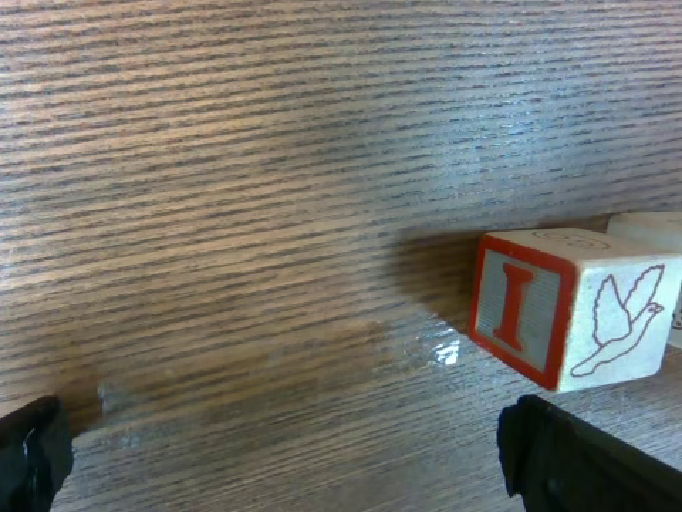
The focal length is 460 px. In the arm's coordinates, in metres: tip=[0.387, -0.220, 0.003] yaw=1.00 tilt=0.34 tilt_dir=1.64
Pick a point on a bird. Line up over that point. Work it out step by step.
Bird: at (623, 315)
Going straight down, the gripper lands at: (269, 382)
Gap right in the picture ≈ 0.070 m
Gap up in the picture ≈ 0.021 m
Picture right, in the arm's axes = (cos(yaw), sin(yaw)) = (cos(1.00), sin(1.00)) = (0.540, 0.841)
Picture up, in the arm's axes = (-sin(yaw), cos(yaw)) = (-0.841, 0.540)
Move = gap right × picture right + gap up × picture up = 0.070 × (0.540, 0.841) + 0.021 × (-0.841, 0.540) = (0.020, 0.070) m
New position = tip + move = (0.387, -0.220) + (0.020, 0.070) = (0.407, -0.150) m
Distance to move = √(0.020² + 0.070²) = 0.073 m
Lined up already (within 0.02 m)? 0.073 ≥ 0.02, so no
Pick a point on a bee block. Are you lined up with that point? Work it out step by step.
Bee block: at (576, 289)
Going straight down, the gripper lands at: (269, 382)
Gap right in the picture ≈ 0.056 m
Gap up in the picture ≈ 0.028 m
Picture right, in the arm's axes = (cos(yaw), sin(yaw)) = (cos(1.00), sin(1.00)) = (0.540, 0.841)
Picture up, in the arm's axes = (-sin(yaw), cos(yaw)) = (-0.841, 0.540)
Move = gap right × picture right + gap up × picture up = 0.056 × (0.540, 0.841) + 0.028 × (-0.841, 0.540) = (0.007, 0.062) m
New position = tip + move = (0.387, -0.220) + (0.007, 0.062) = (0.394, -0.158) m
Distance to move = √(0.007² + 0.062²) = 0.062 m
Lined up (within 0.02 m)? 0.062 ≥ 0.02, so no
